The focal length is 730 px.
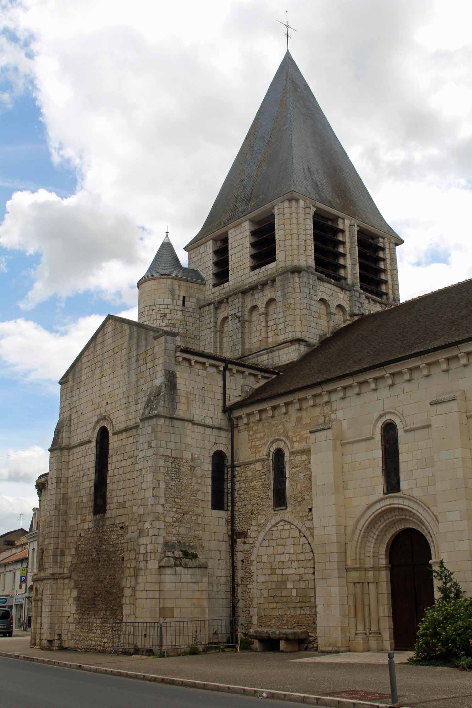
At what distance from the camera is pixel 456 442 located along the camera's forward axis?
16938 mm

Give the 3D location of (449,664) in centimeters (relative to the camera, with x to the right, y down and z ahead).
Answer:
(420, 609, 1431)

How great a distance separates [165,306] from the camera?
102ft

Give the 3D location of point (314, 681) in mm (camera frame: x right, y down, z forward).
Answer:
(1384, 5772, 12844)

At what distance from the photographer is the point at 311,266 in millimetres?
29094

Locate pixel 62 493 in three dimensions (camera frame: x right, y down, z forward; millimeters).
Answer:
(-6387, 5127, 26766)

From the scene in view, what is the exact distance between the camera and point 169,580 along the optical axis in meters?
20.5

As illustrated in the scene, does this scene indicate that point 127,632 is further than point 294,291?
No

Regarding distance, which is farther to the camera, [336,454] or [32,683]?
[336,454]

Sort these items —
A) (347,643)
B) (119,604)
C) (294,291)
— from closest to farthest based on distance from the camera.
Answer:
(347,643) → (119,604) → (294,291)

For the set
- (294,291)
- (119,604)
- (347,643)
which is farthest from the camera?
(294,291)

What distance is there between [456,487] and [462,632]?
11.3 ft

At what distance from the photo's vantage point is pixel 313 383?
68.8 feet

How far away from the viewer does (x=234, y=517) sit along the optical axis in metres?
23.0

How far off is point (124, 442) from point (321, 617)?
28.3 feet

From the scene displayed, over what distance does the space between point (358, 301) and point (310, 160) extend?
6839mm

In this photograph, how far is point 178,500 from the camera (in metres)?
21.8

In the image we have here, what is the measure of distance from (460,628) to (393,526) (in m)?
4.70

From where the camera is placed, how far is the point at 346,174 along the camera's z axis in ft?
111

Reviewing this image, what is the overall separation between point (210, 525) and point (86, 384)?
7845 mm

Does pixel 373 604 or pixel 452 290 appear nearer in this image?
pixel 373 604

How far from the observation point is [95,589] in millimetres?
23531

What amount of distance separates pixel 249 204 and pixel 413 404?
15.8 metres
